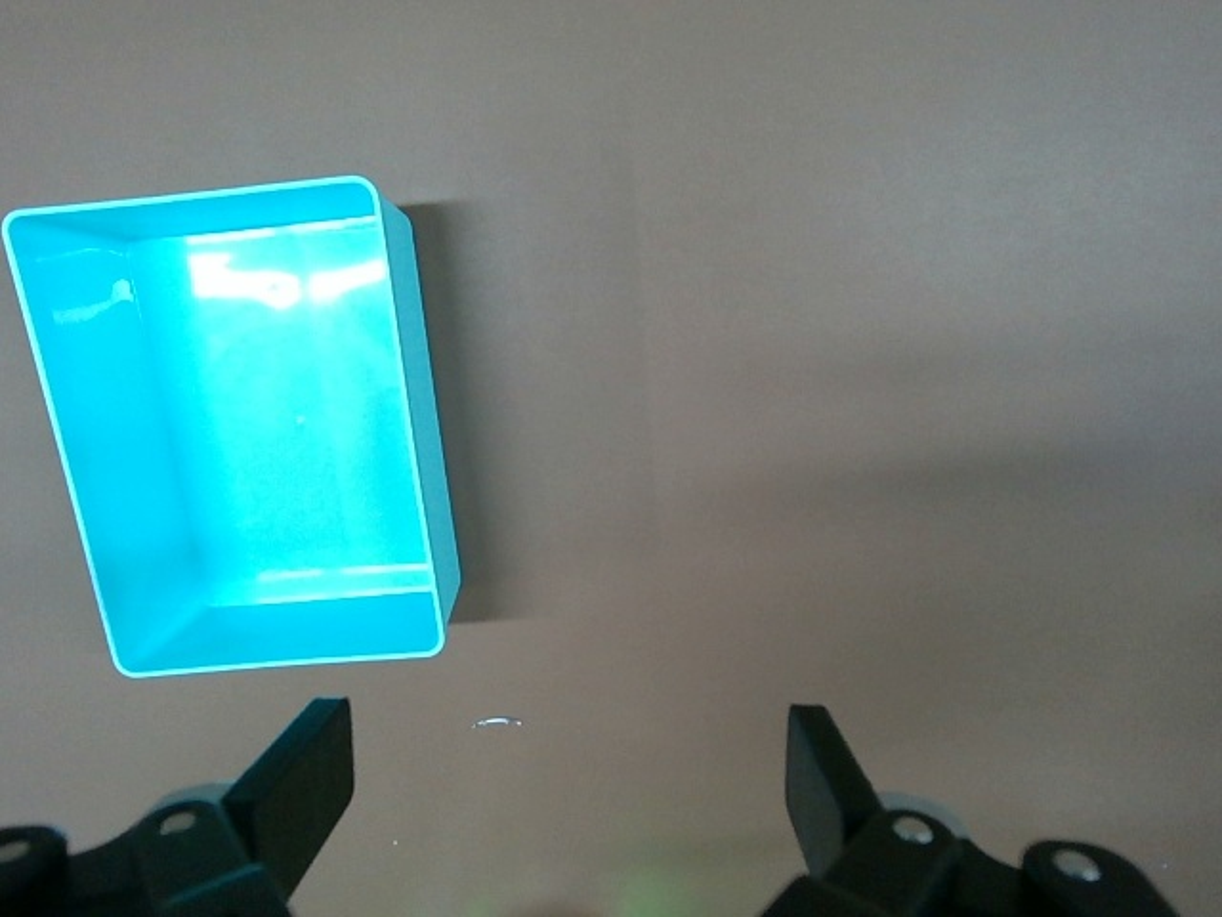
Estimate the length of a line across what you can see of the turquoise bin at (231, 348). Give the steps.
Real size ≈ 25.3 cm
Edges: (62, 456), (434, 403)
Size in the image = √((434 − 62)² + (456 − 403)²) = 376 px
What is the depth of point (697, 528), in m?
0.606
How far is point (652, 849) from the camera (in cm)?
67.3
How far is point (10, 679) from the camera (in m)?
0.642
